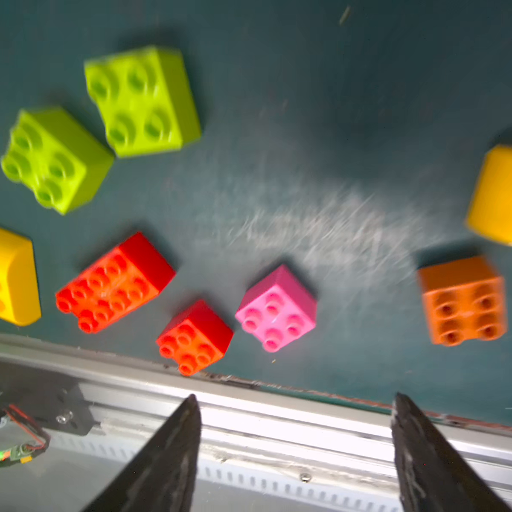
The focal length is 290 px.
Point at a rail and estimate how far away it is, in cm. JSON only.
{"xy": [294, 419], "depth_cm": 22.5}
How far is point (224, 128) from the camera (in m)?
0.133
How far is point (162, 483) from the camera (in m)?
0.070
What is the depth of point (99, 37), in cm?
12.4
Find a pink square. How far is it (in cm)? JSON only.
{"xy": [276, 308], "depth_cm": 15.3}
